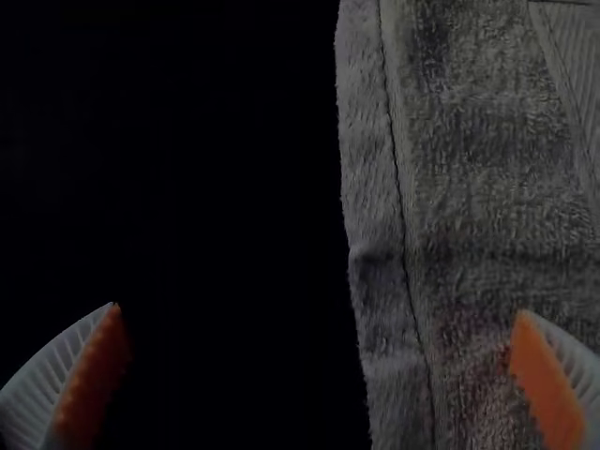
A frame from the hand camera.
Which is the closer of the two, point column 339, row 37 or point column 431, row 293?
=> point column 431, row 293
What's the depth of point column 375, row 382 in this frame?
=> about 12.2 cm
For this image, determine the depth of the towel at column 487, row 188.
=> about 13.1 cm
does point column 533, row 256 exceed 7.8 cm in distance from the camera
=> yes
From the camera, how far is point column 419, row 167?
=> about 13.3 cm
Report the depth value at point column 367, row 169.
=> about 13.6 cm
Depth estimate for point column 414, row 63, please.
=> about 14.1 cm
